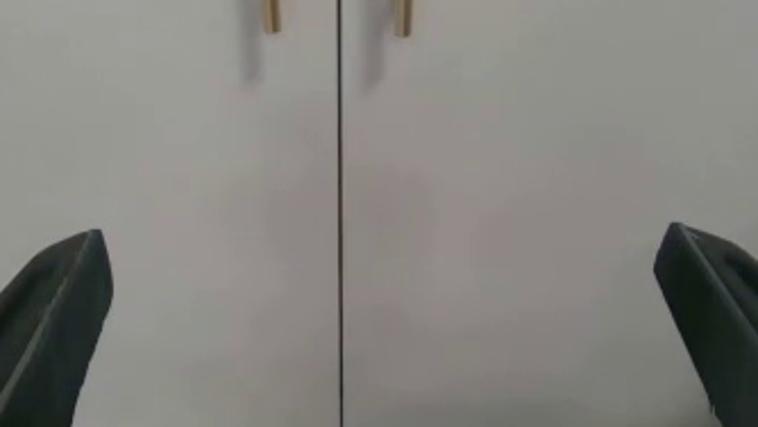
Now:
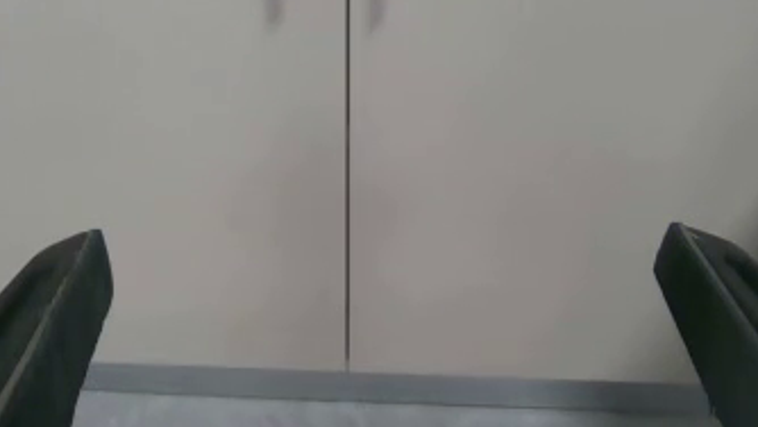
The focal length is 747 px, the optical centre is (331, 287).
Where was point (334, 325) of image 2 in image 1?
[327, 404]
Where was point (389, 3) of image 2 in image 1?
[389, 56]
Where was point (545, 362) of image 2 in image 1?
out of view
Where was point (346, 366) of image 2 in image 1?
out of view
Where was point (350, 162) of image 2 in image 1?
[344, 233]
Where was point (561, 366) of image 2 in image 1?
out of view
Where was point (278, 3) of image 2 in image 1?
[256, 58]
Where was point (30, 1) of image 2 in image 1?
out of view
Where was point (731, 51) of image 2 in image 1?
out of view
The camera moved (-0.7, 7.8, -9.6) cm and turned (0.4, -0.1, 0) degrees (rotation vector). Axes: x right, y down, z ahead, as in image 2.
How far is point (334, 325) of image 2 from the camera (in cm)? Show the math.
Same point in image 1: (327, 404)
Lens distortion: small
Without the rotation = (327, 404) rotated by (-0.4, 0.1, 0) degrees = (328, 409)
Parallax in y = 409 - 325 = 84 px
Pixels from centre = 409 - 287 = 122 px
Depth = (focal length * move down - pixels from centre * move ahead) / parallax = (747 * 7.8 - 122 * (-9.6)) / 84 = (5826.6 - (-1171.2)) / 84 = 6997.8 / 84 = 83.3 cm
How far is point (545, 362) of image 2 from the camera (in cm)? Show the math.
Same point in image 1: out of view, so can't triangulate
Depth by eye ~ 86.1 cm
